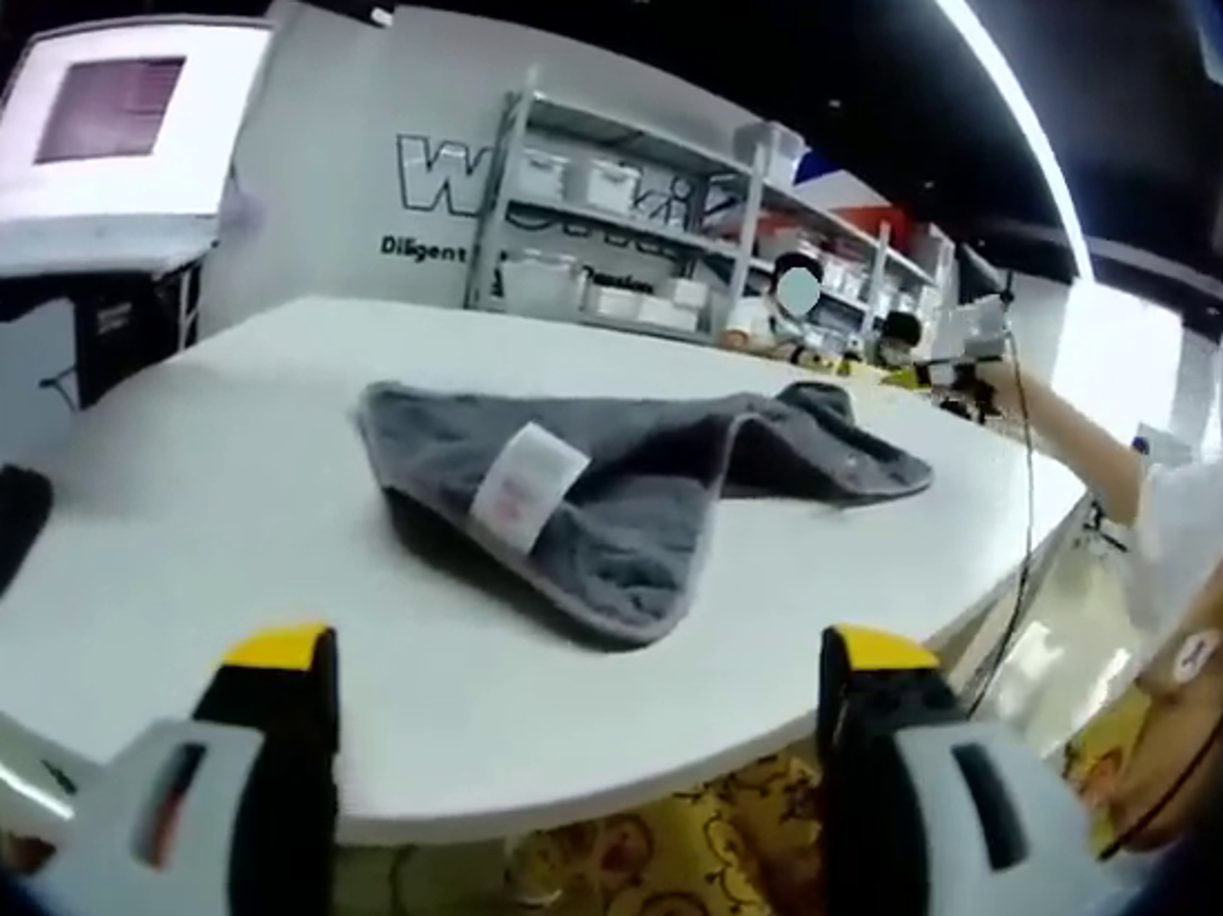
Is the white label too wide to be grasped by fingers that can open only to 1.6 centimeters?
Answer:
Yes
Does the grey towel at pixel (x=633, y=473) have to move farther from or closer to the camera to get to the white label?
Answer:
Closer
